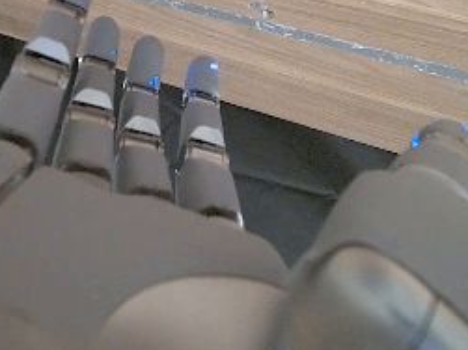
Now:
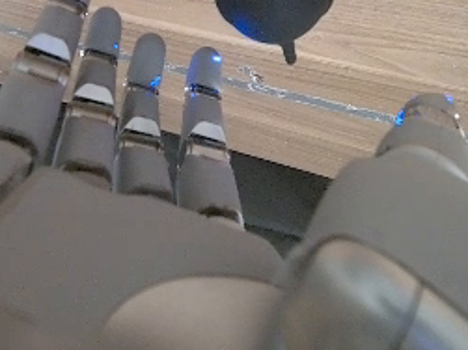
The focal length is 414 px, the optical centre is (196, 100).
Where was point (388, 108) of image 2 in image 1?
[394, 47]
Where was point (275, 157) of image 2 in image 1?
[269, 108]
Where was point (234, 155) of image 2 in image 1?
[227, 108]
